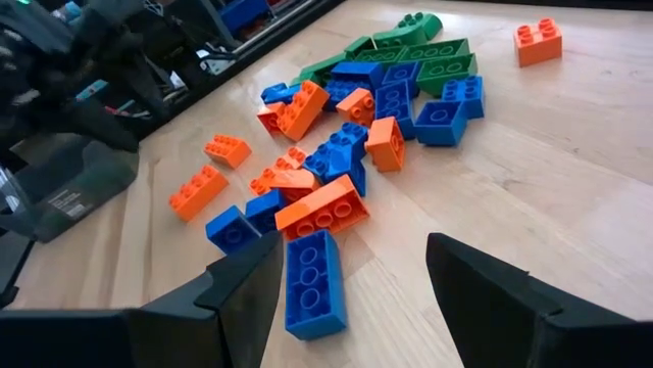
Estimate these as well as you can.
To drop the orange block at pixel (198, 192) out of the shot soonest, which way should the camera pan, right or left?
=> right
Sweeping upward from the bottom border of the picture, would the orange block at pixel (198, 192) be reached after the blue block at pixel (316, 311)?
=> yes
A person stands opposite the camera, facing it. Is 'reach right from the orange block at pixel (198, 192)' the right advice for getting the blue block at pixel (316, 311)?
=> no
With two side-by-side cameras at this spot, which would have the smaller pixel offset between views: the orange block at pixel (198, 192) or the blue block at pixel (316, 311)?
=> the orange block
